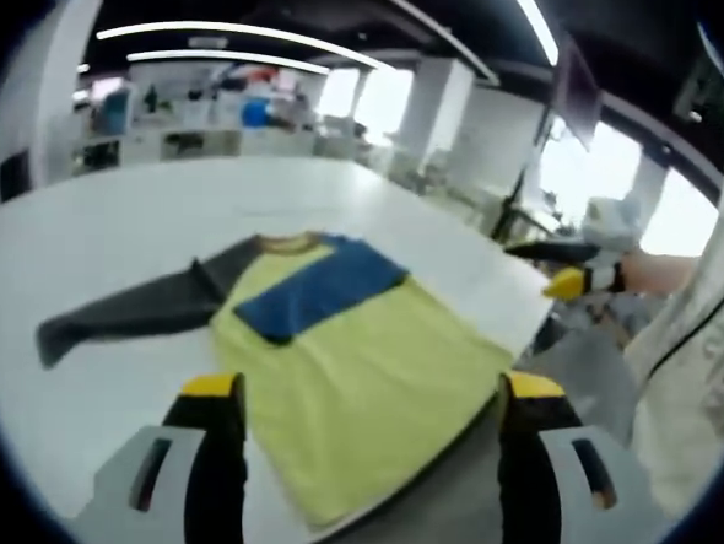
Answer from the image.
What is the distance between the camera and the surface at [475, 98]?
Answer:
About 421.6 centimetres
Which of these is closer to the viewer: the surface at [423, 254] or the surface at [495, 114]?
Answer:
The surface at [423, 254]
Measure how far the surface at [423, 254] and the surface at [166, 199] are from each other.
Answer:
About 67.2 centimetres
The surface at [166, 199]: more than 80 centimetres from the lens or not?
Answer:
No
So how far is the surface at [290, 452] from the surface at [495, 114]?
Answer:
About 576.4 centimetres
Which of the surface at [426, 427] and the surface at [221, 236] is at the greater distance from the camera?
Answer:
The surface at [221, 236]
